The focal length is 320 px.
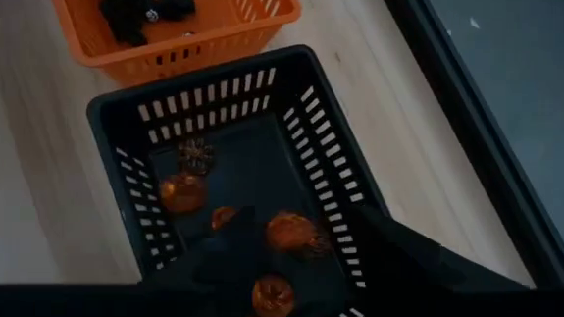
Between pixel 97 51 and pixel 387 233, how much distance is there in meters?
0.172

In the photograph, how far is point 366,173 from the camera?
0.530 ft

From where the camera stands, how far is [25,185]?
0.556 feet

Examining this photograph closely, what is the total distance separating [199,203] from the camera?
18.1cm

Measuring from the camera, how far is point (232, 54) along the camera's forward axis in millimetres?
185

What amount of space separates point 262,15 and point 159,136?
0.328 feet

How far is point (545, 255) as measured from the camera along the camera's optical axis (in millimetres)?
228

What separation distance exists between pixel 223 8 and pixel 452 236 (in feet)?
0.756

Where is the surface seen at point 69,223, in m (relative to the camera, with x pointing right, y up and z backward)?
(-0.117, -0.036, -0.170)

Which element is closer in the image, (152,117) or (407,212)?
(152,117)

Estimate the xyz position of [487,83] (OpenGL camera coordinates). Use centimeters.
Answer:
(77.8, 28.3, -122.8)

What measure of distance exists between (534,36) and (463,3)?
334 millimetres

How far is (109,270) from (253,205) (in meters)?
0.087

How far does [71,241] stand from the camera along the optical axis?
168mm

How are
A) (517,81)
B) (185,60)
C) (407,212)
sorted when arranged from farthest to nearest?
1. (517,81)
2. (407,212)
3. (185,60)

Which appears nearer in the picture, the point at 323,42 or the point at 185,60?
the point at 185,60

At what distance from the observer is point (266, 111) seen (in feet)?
0.676

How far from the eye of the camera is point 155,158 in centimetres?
18.5

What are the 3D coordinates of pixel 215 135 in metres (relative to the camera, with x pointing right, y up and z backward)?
(-0.042, 0.014, -0.199)

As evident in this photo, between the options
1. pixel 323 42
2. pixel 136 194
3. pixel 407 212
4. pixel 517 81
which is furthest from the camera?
pixel 517 81

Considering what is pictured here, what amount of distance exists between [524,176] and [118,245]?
10.96 inches

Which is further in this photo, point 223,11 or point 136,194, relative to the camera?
point 223,11

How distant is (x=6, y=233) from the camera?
161 millimetres
